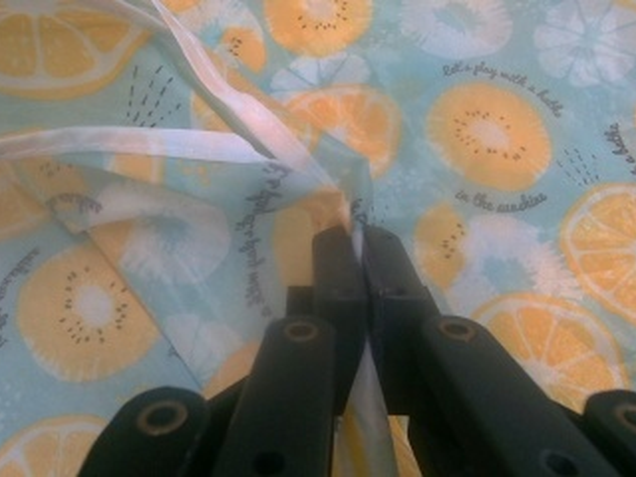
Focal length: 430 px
<question>What's the distance from my viewpoint to point (505, 88)? Report lengths in cm. Number only.</question>
<answer>16.9</answer>
<question>What's the distance between point (505, 88) and point (293, 352)? Report lengths in cm. Number only.</question>
<answer>15.0</answer>
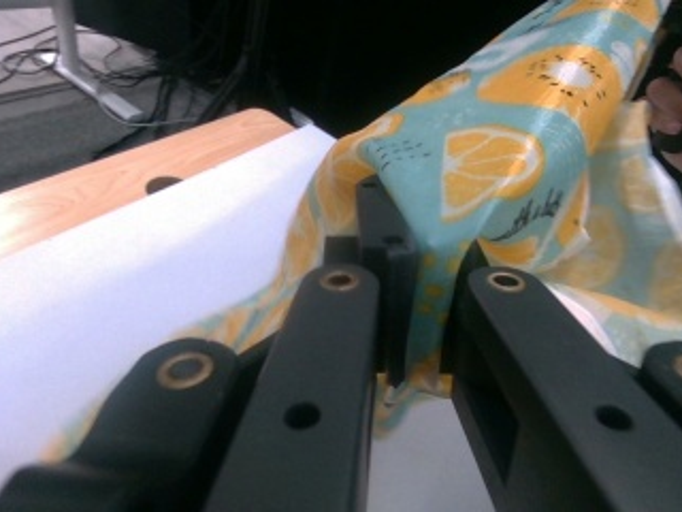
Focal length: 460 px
<question>What's the distance from my viewpoint to point (480, 321)? Report lengths in cm. Number only.</question>
<answer>7.3</answer>
<question>What's the distance between point (480, 321) and point (52, 137)? Report lengths in cm. Number only.</question>
<answer>184.3</answer>
